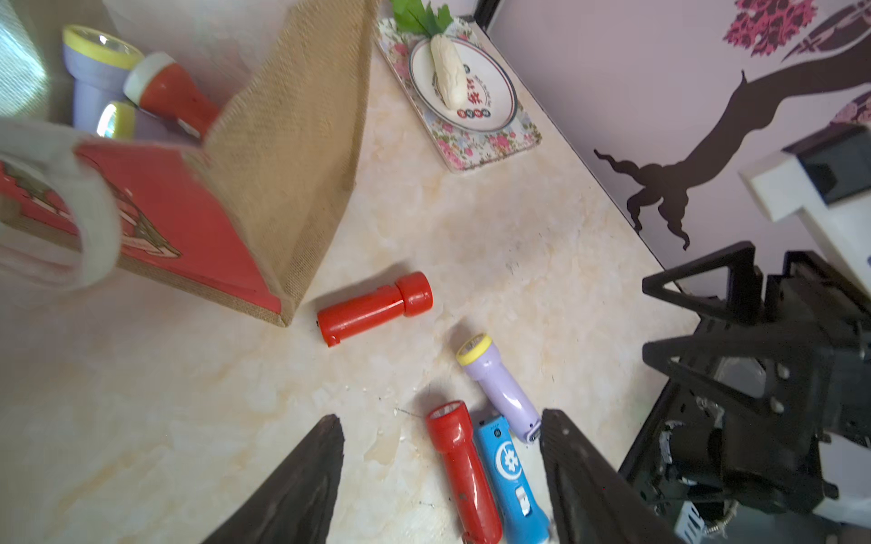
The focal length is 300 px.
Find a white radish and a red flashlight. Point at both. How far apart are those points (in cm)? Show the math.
White radish: at (446, 57), depth: about 47.3 cm
Red flashlight: at (449, 422), depth: about 30.2 cm
Offset in the image plane: about 44.7 cm
Depth offset = 47.3 - 30.2 = 17.1 cm
Straight-line distance = sqrt(offset in the image plane^2 + depth offset^2) = sqrt(44.7^2 + 17.1^2) = 47.9 cm
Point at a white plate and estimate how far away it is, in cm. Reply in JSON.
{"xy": [488, 112], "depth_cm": 53.4}
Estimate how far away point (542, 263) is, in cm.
47.3
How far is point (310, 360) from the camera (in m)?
0.313
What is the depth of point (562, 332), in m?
0.441
